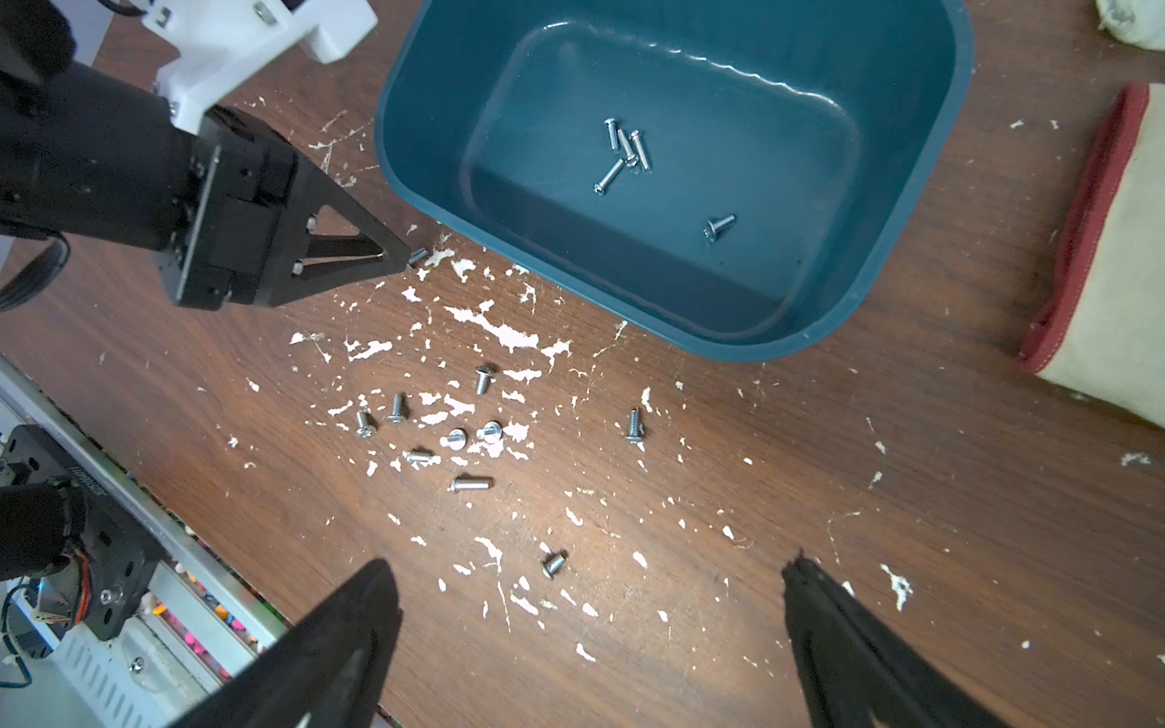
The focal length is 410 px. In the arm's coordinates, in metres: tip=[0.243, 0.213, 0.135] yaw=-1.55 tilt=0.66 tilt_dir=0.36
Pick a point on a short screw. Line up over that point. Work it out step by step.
Short screw: pixel (552, 565)
Where the gripper would land: (647, 495)
Error right in the image ≈ -0.052 m
Error up in the image ≈ -0.037 m
Image right, in the arm's axes = (cos(yaw), sin(yaw)) = (cos(-1.55), sin(-1.55)) = (0.021, -1.000)
Image up, in the arm's axes = (-sin(yaw), cos(yaw)) = (1.000, 0.021)
Move = error right × image right + error up × image up = -0.052 × (0.021, -1.000) + (-0.037) × (1.000, 0.021) = (-0.038, 0.051) m
New position = tip + move = (0.243, 0.213) + (-0.038, 0.051) = (0.205, 0.264) m
Length of the move = √((-0.038)² + 0.051²) = 0.064 m
Lined up before moving (within 0.02 m)? 0.064 ≥ 0.02, so no
